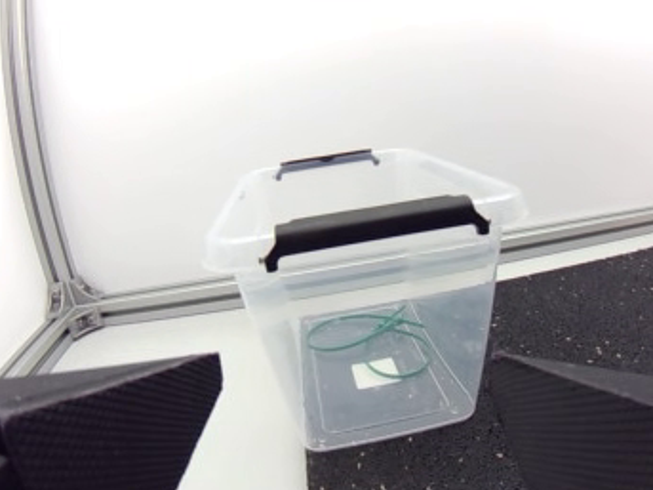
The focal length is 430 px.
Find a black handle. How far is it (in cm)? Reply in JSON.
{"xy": [315, 233], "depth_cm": 21.4}
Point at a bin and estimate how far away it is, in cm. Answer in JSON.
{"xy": [356, 233], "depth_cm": 21.6}
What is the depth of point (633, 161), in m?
0.653
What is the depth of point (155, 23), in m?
0.502
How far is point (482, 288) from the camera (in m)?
0.262
